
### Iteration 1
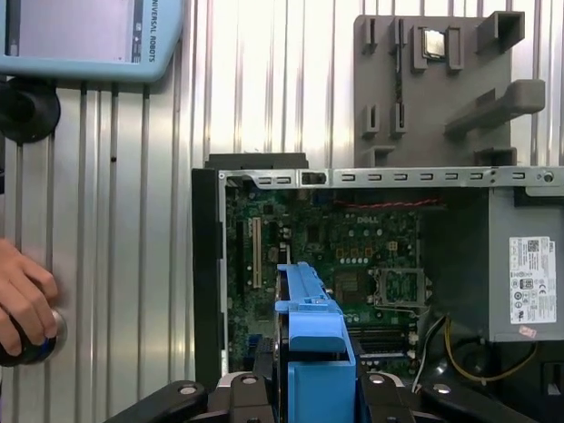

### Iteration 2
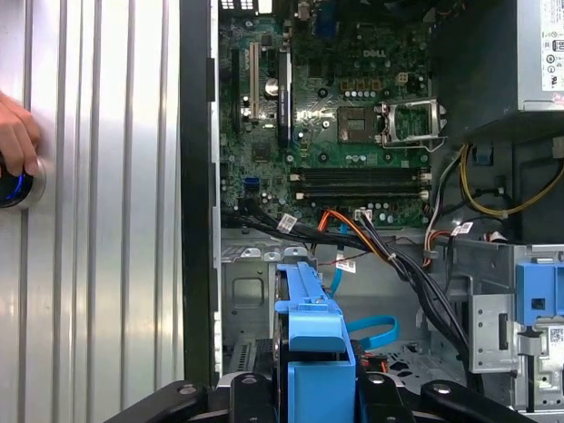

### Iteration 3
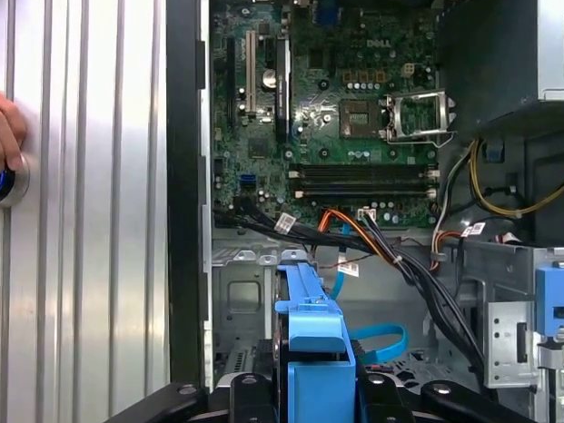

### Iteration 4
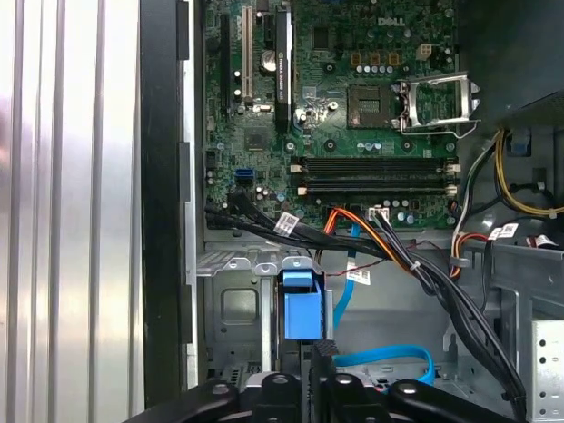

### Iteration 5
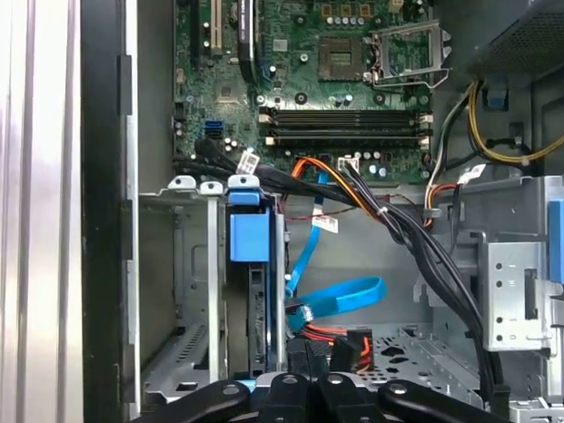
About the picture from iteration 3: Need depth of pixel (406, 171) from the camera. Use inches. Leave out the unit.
15.3
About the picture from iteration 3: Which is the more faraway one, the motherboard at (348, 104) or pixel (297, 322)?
motherboard at (348, 104)
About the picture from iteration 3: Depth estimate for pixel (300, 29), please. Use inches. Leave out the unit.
15.5
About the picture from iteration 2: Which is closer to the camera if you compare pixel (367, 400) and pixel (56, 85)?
pixel (367, 400)
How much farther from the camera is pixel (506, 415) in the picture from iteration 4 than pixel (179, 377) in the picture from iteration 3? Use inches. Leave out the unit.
2.2
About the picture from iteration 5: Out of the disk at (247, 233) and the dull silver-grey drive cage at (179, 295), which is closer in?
disk
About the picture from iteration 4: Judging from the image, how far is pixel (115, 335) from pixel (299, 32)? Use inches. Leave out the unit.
13.8
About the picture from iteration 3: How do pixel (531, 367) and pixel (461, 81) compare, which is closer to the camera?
pixel (531, 367)
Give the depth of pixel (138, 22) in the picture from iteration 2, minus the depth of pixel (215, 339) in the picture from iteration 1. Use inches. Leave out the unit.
5.4
